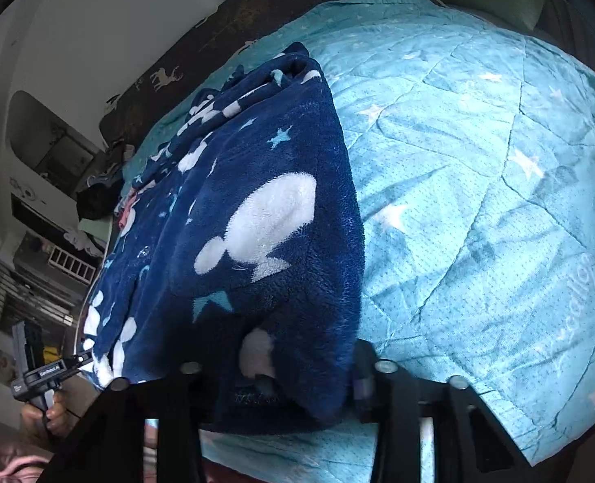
Taking depth into account, what's the distance between the quilt @ (x=490, y=172) and point (x=445, y=430)? Answer in centimetres. Format: JSON Answer: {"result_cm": 13.7}
Which is at less depth: point (x=375, y=305) or point (x=449, y=69)? Format: JSON Answer: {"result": "point (x=375, y=305)"}
What is the Euclidean distance between point (x=403, y=236) and point (x=442, y=179)? Answer in centimetres. Format: JSON Answer: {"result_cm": 4.6}
Tell me how far it is between point (x=449, y=69) and point (x=113, y=81). Answer in centimetres. Format: JSON Answer: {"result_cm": 187.5}
Would you say point (x=442, y=179) or point (x=445, y=430) is farther from the camera? Format: JSON Answer: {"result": "point (x=442, y=179)"}
